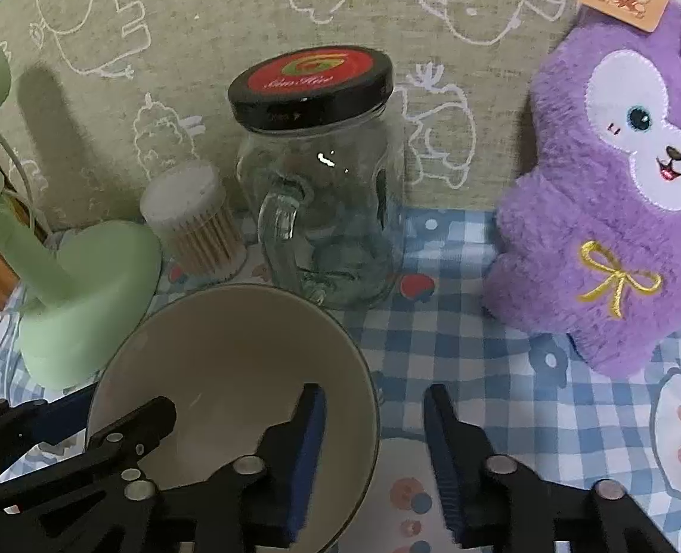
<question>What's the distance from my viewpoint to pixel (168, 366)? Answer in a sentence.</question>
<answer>It's 15.7 centimetres away.</answer>
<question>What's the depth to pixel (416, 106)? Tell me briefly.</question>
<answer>Looks like 21.1 centimetres.</answer>
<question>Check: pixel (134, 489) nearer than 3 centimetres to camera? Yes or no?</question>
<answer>no</answer>
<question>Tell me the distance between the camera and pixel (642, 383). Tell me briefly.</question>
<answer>About 16.1 centimetres.</answer>
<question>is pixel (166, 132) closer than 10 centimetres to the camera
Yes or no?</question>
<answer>no</answer>
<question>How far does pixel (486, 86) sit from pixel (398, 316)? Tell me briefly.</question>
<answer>Somewhere around 15.3 centimetres.</answer>
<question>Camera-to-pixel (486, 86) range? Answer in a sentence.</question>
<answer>Pixel (486, 86) sits about 18.9 centimetres away.</answer>
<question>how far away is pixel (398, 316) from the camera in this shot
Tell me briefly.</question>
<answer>Looks like 22.0 centimetres.</answer>
